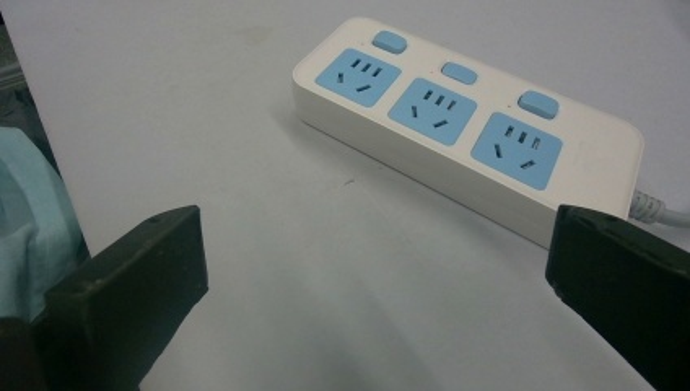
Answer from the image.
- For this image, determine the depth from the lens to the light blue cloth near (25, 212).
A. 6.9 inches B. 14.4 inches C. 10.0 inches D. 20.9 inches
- A
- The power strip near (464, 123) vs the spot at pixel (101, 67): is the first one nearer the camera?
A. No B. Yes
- B
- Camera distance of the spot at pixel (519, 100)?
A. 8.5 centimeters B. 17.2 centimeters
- B
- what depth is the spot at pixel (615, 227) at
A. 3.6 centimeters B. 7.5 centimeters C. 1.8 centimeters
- B
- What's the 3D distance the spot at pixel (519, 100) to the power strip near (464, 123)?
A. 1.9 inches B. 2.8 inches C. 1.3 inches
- C
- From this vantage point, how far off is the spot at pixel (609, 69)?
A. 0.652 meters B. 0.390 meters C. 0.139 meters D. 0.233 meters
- D
